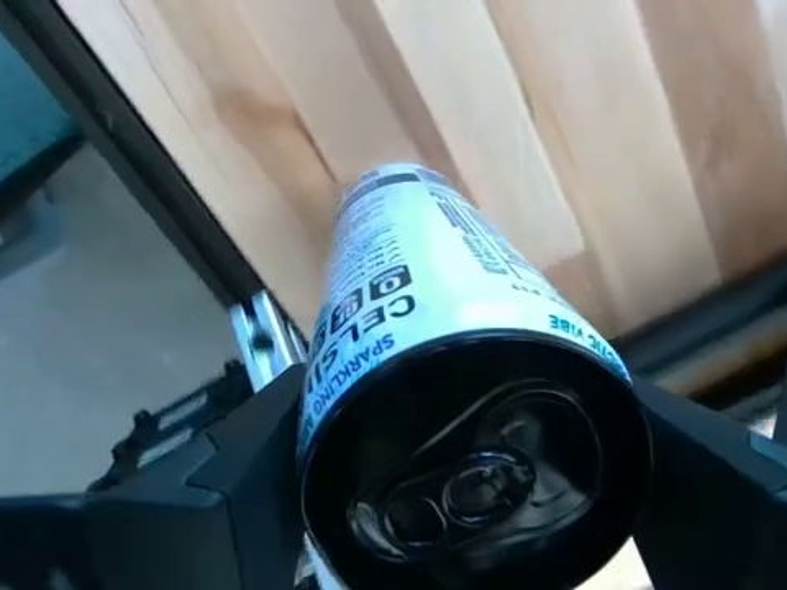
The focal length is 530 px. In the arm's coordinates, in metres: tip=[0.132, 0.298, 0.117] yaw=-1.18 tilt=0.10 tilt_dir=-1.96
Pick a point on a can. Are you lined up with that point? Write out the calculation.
Can: at (473, 435)
Going straight down, the gripper lands at: (471, 386)
Gap right in the image ≈ -0.005 m
Gap up in the image ≈ 0.013 m (measured in the arm's xy plane; from this camera angle, the point appears below the landing spot)
Image right, in the arm's axes = (cos(yaw), sin(yaw)) = (cos(-1.18), sin(-1.18)) = (0.381, -0.925)
Image up, in the arm's axes = (-sin(yaw), cos(yaw)) = (0.925, 0.381)
Move = gap right * image right + gap up * image up = -0.005 * (0.381, -0.925) + 0.013 * (0.925, 0.381) = (0.010, 0.010) m
Target = tip + move = (0.132, 0.298) + (0.010, 0.010) = (0.142, 0.308) m
Distance to move = sqrt(0.010^2 + 0.010^2) = 0.014 m
Lined up (within 0.02 m)? 0.014 < 0.02, so yes
